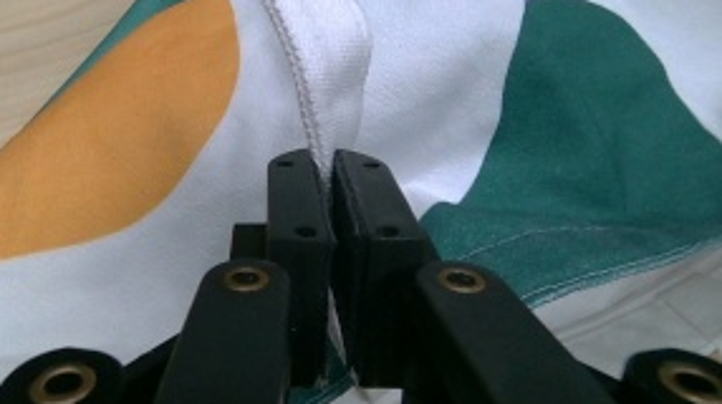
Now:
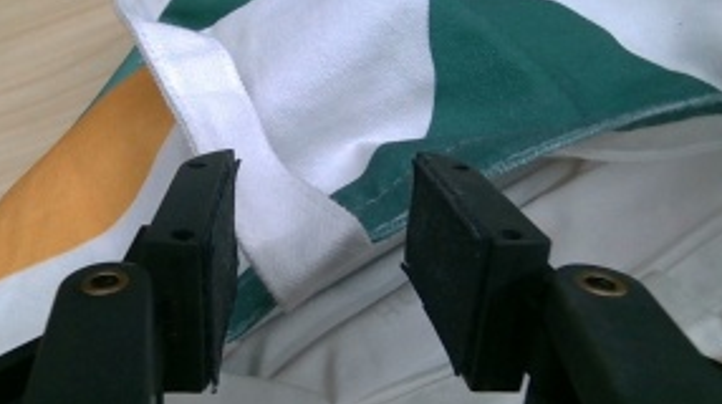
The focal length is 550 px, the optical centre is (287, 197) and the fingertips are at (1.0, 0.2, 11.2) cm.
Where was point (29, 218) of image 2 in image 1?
[32, 191]
